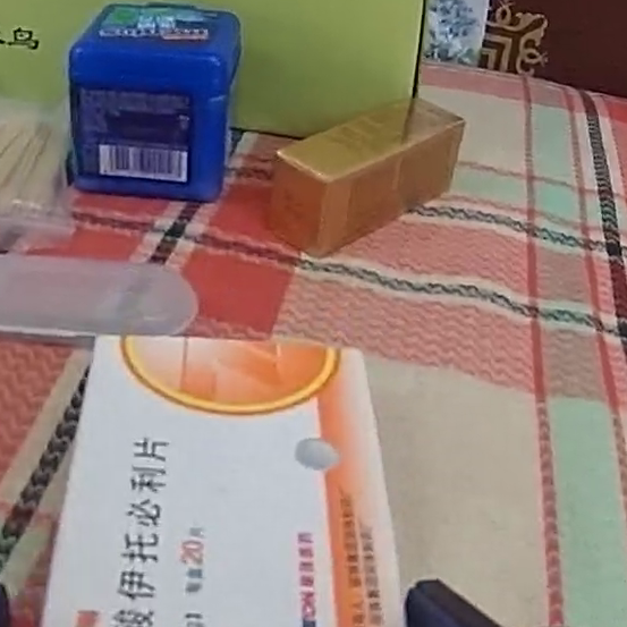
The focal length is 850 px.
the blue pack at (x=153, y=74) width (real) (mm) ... 53
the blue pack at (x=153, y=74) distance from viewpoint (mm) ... 260
